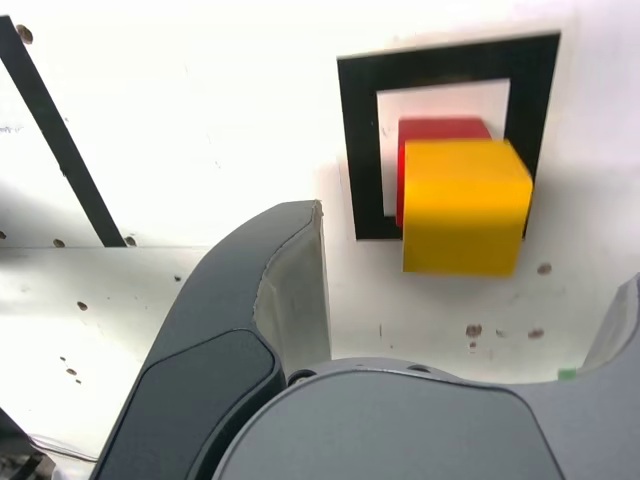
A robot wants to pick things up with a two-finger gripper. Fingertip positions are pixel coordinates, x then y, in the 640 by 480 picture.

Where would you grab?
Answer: [[377, 193], [536, 196]]

